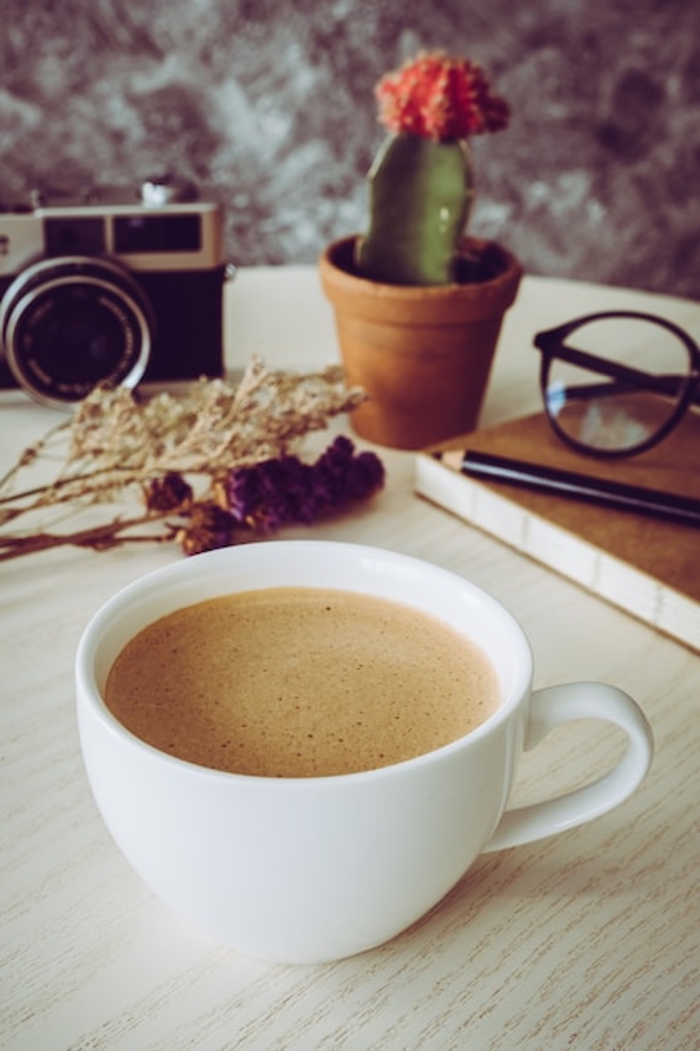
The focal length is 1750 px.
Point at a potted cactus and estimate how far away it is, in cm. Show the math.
Location: (423, 262)
Endpoints: (410, 447), (437, 54)
Size in the image = √((437 − 410)² + (447 − 54)²) = 394 px
Real size ≈ 13.4 cm
Depth = focal length × real size ÷ size in the image = 1750 × 13.4 ÷ 394 = 59.5 cm
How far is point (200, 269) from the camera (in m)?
0.658
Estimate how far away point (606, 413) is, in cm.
60.0
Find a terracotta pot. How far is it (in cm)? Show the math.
Location: (420, 343)
Endpoints: (378, 442), (467, 239)
Size in the image = √((467 − 378)² + (442 − 239)²) = 222 px
Real size ≈ 7.6 cm
Depth = focal length × real size ÷ size in the image = 1750 × 7.6 ÷ 222 = 59.9 cm
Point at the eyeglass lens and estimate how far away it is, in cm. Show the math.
Location: (613, 393)
Endpoints: (556, 422), (684, 343)
Size in the image = √((684 − 556)² + (422 − 343)²) = 150 px
Real size ≈ 5.2 cm
Depth = focal length × real size ÷ size in the image = 1750 × 5.2 ÷ 150 = 60.7 cm
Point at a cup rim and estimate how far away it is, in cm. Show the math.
Location: (277, 549)
Endpoints: (79, 640), (529, 657)
Size in the image = √((529 − 79)² + (657 − 640)²) = 450 px
Real size ≈ 10.1 cm
Depth = focal length × real size ÷ size in the image = 1750 × 10.1 ÷ 450 = 39.3 cm
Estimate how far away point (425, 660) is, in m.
0.403
